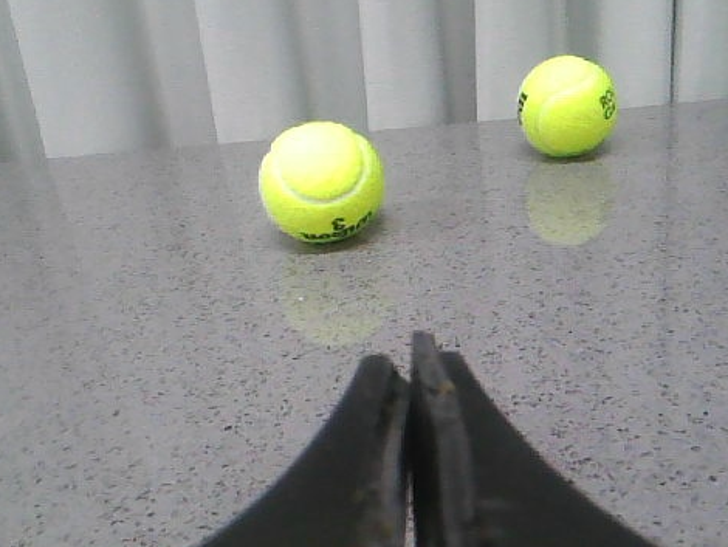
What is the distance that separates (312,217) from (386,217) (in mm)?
77

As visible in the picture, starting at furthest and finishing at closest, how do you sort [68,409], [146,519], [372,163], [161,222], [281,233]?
[161,222] > [281,233] > [372,163] > [68,409] > [146,519]

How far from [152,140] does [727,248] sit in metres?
0.516

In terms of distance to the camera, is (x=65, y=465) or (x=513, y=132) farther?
(x=513, y=132)

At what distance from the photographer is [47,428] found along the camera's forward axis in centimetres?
30.8

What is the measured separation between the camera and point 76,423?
0.307m

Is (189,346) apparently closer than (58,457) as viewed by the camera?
No

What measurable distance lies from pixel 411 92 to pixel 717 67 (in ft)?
0.842

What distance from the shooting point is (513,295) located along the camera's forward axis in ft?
1.155

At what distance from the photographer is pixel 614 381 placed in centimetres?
27.7

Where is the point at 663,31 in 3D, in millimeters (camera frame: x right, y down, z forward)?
(246, -198, 604)

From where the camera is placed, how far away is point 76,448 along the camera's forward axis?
291mm

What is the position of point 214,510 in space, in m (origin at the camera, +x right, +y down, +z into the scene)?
(-0.047, 0.074, 0.247)

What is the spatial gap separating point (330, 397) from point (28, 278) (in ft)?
0.836

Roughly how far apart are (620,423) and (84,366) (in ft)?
0.759

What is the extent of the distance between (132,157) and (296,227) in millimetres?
364

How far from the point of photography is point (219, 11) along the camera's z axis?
24.65 inches

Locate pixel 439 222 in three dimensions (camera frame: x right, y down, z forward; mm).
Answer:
(45, -31, 452)

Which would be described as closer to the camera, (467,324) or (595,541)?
(595,541)

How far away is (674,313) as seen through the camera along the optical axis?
31.3cm

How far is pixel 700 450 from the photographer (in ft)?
0.775

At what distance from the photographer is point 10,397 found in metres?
0.335

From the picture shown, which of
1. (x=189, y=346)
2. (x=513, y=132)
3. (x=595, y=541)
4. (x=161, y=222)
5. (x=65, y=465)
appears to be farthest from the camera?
(x=513, y=132)
